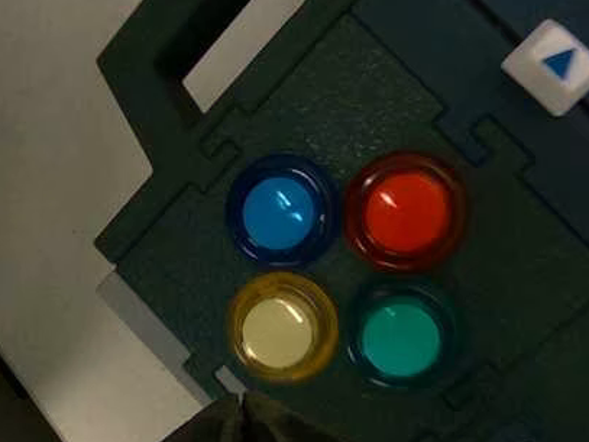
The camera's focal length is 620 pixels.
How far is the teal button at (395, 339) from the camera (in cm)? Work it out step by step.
True size: about 2.0 cm
Edges: (364, 355), (436, 320)
Apparent size = sqrt((436 - 364)^2 + (355 - 320)^2) = 80 px
Distance from the camera = focal length * true size / apparent size = 620 * 2.0 / 80 = 15.5 cm
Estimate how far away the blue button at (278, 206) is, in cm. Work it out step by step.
True size: about 1.9 cm
Edges: (278, 177), (278, 249)
Apparent size = 249 - 177 = 72 px
Distance from the camera = focal length * true size / apparent size = 620 * 1.9 / 72 = 16.4 cm
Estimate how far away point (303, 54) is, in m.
0.165
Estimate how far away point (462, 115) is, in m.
0.157
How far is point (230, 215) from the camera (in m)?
0.174
